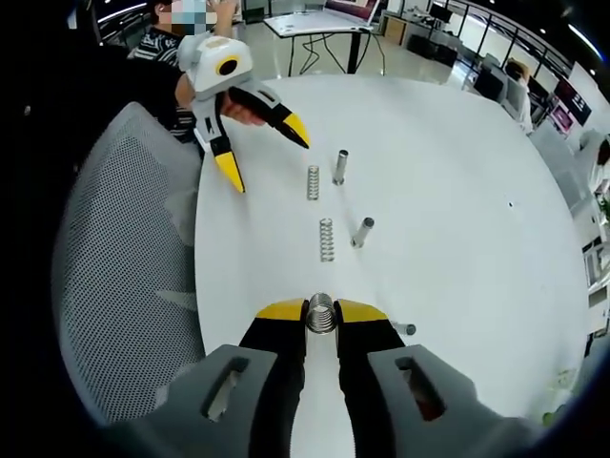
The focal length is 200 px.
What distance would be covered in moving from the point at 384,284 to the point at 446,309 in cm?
10.2

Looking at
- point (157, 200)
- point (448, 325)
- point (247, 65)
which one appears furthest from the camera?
point (157, 200)

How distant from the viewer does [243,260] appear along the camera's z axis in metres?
0.237

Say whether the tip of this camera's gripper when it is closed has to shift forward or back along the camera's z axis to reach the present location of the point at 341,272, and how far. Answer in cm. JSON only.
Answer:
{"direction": "forward", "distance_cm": 10.9}

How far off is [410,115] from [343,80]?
0.215m

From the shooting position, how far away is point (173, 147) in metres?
0.254

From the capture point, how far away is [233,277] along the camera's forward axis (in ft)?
0.740

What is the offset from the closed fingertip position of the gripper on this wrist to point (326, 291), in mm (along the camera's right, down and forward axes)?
(12, 20, 96)

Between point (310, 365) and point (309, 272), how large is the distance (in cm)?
11.1

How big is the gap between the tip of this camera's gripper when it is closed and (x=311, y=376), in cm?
11.7

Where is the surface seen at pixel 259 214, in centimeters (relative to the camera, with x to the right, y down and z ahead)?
(-7.2, -0.9, 27.0)

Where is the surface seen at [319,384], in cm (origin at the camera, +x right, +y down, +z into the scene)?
(0.8, 17.8, 16.7)

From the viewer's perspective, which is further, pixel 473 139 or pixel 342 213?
pixel 473 139

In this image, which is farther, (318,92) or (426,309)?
(318,92)

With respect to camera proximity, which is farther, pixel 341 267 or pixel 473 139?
pixel 473 139

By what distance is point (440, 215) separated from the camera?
281 mm

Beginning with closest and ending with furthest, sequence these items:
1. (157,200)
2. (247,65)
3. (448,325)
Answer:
(247,65) → (448,325) → (157,200)

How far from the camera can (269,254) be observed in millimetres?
242

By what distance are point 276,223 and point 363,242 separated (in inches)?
4.50

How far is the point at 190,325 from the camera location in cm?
21.2

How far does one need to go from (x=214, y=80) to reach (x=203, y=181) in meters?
0.179

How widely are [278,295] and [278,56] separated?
1.249m

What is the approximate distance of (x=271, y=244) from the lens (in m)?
0.249

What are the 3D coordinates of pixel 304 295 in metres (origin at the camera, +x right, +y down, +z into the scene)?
(-0.009, 0.085, 0.219)

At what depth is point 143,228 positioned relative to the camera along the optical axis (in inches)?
7.72

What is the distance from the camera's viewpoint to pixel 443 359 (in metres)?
0.172

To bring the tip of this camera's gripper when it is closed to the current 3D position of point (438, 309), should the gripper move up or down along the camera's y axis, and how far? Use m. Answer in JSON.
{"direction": "down", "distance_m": 0.055}
